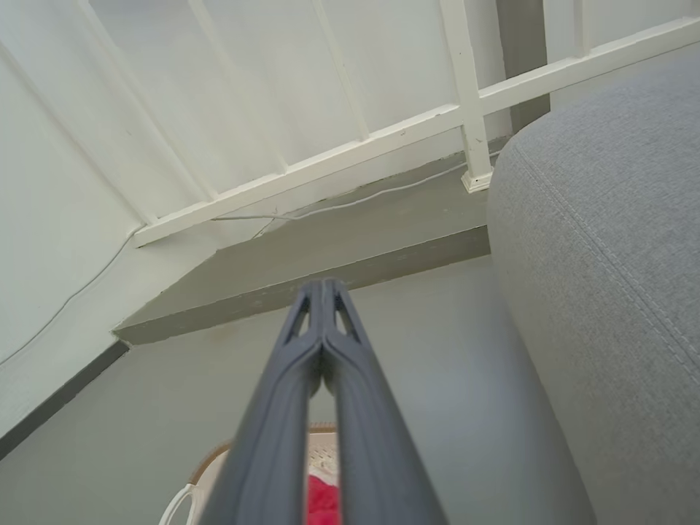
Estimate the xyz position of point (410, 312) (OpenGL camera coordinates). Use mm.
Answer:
(113, -94, -685)

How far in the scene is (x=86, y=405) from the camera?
815 mm

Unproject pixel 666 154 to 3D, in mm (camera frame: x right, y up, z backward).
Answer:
(217, 74, -261)

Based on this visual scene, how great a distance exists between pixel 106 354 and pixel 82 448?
0.254 meters

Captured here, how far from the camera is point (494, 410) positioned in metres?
0.508

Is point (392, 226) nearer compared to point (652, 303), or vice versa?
point (652, 303)

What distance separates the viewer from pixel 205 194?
79.7 cm

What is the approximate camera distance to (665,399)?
0.193 meters

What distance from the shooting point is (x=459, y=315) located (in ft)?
2.111

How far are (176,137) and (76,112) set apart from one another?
0.817 feet

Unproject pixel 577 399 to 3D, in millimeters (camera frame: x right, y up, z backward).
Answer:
(167, -101, -279)

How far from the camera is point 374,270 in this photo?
2.469 feet

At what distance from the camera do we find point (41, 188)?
0.710m

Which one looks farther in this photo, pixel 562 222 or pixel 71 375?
pixel 71 375

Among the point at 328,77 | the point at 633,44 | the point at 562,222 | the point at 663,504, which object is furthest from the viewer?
the point at 328,77

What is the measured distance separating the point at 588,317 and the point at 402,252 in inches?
18.81

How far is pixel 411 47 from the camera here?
0.805 meters

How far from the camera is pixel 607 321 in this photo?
0.237 m

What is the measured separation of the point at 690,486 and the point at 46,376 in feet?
3.746

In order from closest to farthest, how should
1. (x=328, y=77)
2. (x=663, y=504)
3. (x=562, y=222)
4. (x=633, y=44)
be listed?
(x=663, y=504), (x=562, y=222), (x=633, y=44), (x=328, y=77)

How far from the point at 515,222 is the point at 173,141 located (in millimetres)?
674

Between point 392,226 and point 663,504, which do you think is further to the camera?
point 392,226

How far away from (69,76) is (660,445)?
3.425 feet
